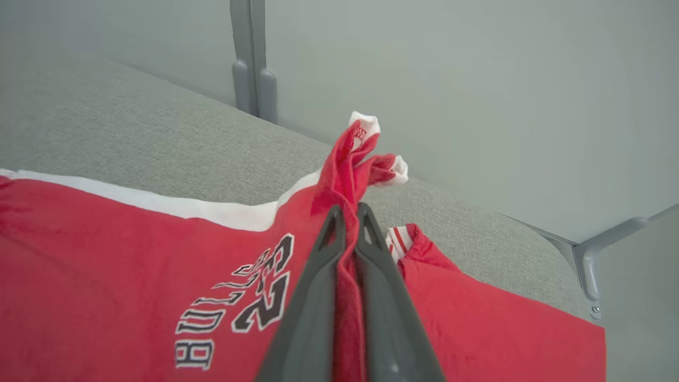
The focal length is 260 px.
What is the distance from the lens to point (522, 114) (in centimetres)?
51.0

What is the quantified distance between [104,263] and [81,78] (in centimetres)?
27.2

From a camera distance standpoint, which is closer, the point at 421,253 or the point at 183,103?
the point at 421,253

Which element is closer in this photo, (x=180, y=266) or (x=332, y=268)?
(x=332, y=268)

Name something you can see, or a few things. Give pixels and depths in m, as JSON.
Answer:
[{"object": "garment", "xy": [132, 276], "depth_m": 0.182}]

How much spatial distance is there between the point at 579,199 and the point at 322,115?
653 mm

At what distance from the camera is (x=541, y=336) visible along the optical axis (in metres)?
0.212

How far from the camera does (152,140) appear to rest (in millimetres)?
273

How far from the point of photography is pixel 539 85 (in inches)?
18.25

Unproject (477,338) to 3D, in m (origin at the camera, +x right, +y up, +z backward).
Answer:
(0.105, -0.113, -0.197)

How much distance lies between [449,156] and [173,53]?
714 mm

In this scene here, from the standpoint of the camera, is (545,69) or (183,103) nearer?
(183,103)

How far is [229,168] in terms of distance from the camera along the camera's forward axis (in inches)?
10.84

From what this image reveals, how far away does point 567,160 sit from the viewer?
1.814 ft

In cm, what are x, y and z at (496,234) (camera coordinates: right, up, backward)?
(19.7, -5.5, -32.7)

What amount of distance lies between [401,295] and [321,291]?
0.067 ft

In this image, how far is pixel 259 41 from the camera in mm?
547

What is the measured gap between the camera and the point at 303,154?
317mm
